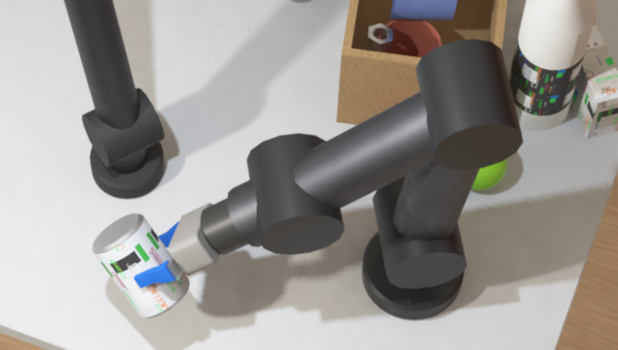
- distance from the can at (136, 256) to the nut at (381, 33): 1.6 ft
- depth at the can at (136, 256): 7.3 ft
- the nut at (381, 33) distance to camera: 8.1 ft
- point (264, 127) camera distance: 8.2 ft
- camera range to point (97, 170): 8.0 ft
